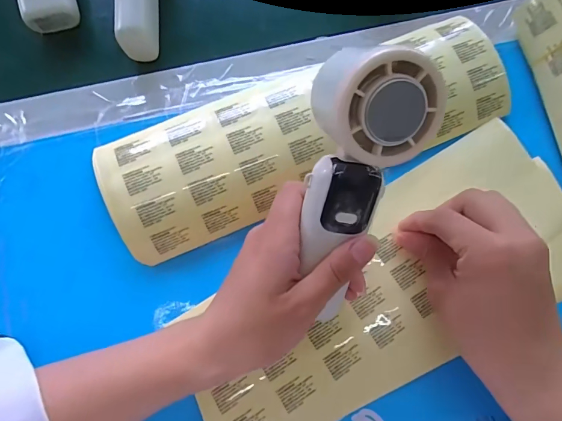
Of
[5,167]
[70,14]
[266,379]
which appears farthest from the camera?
[70,14]

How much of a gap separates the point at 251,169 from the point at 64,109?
166 millimetres

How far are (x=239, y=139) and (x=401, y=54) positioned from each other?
0.128 metres

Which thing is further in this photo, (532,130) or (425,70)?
(532,130)

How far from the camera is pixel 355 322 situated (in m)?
0.261

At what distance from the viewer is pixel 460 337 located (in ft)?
0.722

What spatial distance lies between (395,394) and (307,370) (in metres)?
0.064

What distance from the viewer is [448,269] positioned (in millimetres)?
236

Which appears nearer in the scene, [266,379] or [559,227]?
[266,379]

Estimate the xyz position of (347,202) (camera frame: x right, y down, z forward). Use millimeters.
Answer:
(38, -5, 209)

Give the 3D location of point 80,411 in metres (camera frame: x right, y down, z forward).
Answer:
(-0.107, 0.108, 0.198)

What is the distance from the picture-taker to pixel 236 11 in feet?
1.114

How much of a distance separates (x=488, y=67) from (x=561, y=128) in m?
0.075

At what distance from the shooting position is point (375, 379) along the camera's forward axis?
0.255m

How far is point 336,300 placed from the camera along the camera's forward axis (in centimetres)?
26.6

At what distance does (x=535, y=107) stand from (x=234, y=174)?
255mm

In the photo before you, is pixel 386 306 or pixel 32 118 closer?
pixel 386 306

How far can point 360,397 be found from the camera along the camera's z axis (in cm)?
25.2

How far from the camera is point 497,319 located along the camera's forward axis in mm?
205

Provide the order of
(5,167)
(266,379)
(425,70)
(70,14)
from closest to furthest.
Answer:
(425,70), (266,379), (5,167), (70,14)

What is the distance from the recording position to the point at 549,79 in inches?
11.58

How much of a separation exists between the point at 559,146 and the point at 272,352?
0.904ft

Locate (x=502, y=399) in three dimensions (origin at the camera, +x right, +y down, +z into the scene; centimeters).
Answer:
(12.6, 10.8, 21.1)
